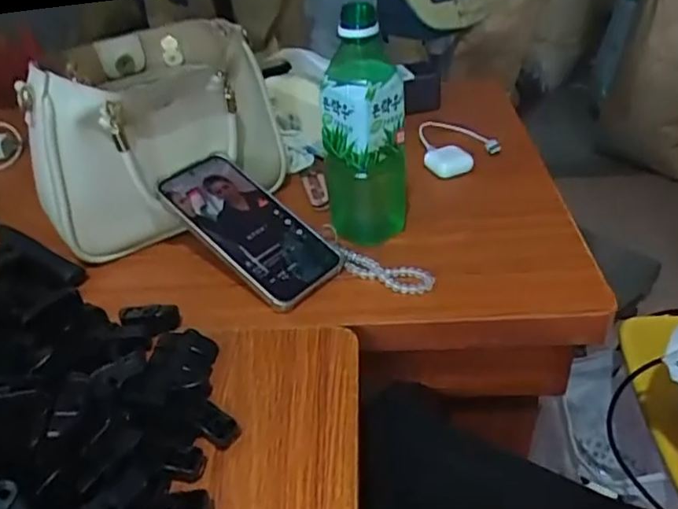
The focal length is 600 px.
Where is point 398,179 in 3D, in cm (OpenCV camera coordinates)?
(5.2, -6.5, 52.9)

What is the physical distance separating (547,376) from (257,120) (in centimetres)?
36.2

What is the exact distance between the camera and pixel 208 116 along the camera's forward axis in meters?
0.549

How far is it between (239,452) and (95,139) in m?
0.279

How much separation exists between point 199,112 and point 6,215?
10.13 inches

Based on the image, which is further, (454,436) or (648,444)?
(648,444)

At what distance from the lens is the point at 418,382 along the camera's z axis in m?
0.539

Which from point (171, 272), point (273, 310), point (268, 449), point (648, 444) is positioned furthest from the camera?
point (648, 444)

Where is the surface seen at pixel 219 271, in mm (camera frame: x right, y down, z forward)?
(-108, 15, 544)

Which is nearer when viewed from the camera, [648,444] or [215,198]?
[215,198]

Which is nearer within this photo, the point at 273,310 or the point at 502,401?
the point at 273,310

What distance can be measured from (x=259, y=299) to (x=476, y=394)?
219 mm

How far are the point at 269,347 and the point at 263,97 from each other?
27.2 centimetres

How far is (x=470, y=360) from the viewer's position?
50.0cm

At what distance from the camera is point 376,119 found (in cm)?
48.7

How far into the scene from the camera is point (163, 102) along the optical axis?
538mm

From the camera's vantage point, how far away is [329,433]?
39.1 centimetres

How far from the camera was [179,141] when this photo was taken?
1.813 feet

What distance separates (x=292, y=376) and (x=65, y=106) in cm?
27.9

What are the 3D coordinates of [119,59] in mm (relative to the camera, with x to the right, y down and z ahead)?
(-206, -184, 567)

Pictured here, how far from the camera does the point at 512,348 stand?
483 millimetres

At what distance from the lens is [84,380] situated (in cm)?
36.3

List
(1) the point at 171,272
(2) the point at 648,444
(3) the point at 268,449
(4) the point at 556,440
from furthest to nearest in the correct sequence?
1. (2) the point at 648,444
2. (4) the point at 556,440
3. (1) the point at 171,272
4. (3) the point at 268,449
